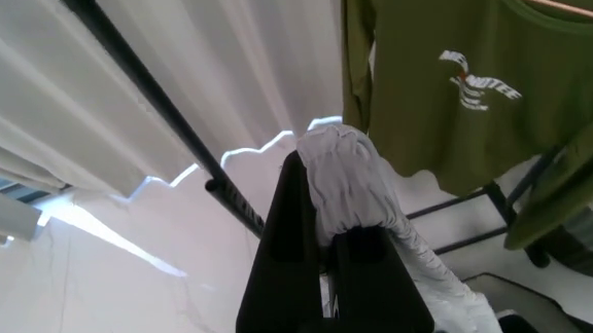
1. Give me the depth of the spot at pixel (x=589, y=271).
98.0 centimetres.
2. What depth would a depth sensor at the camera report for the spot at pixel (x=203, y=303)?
119.1 centimetres.
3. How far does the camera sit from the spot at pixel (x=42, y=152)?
117.0 centimetres.
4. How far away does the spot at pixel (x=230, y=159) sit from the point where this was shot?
146.8 centimetres.
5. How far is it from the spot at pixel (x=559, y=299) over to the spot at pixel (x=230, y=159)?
123.3 centimetres.
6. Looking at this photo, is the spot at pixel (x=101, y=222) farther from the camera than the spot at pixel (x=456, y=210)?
Yep.
